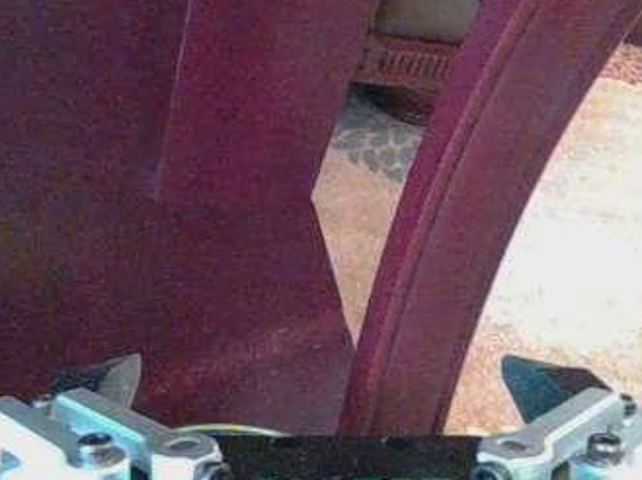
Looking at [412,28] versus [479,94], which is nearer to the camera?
[479,94]

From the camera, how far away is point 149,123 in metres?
0.783

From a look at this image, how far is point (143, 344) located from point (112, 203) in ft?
0.619

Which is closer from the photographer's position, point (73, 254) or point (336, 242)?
point (73, 254)

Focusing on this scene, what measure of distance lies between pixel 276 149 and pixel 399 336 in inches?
14.99

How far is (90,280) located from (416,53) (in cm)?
62.1

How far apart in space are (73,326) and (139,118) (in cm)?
22.6

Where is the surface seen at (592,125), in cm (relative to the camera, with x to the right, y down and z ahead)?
(50.3, -21.3, 142.7)

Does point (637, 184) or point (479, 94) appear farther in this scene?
point (637, 184)

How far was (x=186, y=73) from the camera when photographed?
752 millimetres

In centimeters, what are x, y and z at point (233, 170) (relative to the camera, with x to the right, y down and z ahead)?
(-9.7, -7.7, 84.0)

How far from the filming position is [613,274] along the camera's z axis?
1.101 meters

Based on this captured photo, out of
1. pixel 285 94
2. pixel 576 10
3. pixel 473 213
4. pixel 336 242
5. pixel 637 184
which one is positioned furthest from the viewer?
pixel 637 184

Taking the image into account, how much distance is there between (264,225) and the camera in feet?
2.828

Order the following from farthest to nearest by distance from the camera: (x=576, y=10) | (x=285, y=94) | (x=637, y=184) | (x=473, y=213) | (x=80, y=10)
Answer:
(x=637, y=184), (x=285, y=94), (x=80, y=10), (x=473, y=213), (x=576, y=10)

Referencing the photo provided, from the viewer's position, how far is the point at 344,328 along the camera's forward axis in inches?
30.67

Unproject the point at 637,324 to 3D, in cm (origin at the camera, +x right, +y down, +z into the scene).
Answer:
(41.8, 11.1, 103.6)

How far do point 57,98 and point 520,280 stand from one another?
0.634 m

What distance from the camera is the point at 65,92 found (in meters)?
0.738

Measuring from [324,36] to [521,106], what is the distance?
0.384m

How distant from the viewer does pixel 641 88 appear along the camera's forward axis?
5.347 feet

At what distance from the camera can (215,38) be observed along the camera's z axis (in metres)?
0.732

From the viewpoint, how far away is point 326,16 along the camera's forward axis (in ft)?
2.442
